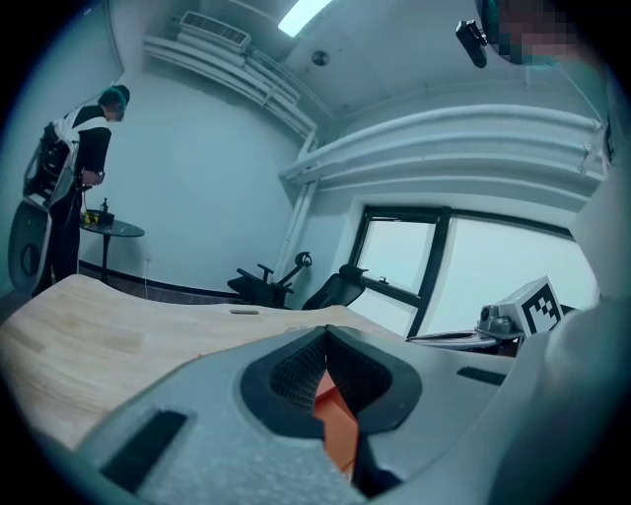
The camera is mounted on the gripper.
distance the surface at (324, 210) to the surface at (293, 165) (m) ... 0.71
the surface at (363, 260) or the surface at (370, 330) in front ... surface at (370, 330)
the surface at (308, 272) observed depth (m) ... 1.83
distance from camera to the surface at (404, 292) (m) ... 1.25
